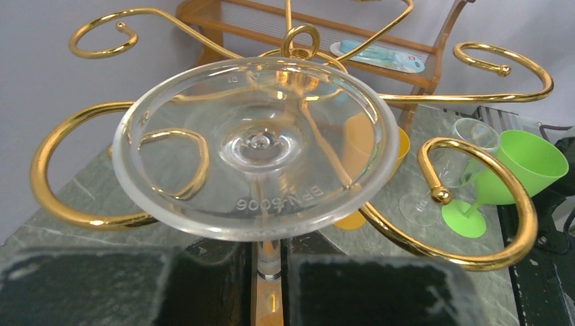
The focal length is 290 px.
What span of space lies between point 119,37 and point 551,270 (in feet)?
2.570

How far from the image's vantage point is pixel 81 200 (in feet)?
1.488

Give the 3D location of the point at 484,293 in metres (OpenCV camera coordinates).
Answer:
(0.283, 0.184, 0.414)

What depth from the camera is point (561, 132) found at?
690mm

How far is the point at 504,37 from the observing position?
60.6cm

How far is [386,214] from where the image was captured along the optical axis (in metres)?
0.488

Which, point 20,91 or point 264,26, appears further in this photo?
point 264,26

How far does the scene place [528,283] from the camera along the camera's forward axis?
0.427m

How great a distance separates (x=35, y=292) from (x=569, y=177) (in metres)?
0.595

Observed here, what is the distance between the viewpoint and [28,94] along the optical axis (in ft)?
1.244

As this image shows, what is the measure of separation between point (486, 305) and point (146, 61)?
69.4 centimetres

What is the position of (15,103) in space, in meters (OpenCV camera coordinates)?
(-0.344, -0.078, 0.368)

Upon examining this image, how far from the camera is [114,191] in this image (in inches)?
18.51

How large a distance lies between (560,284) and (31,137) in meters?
0.788

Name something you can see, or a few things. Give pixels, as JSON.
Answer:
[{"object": "wine glass", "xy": [258, 146]}]

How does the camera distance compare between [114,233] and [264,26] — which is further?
[264,26]

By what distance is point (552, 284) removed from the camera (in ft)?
1.411
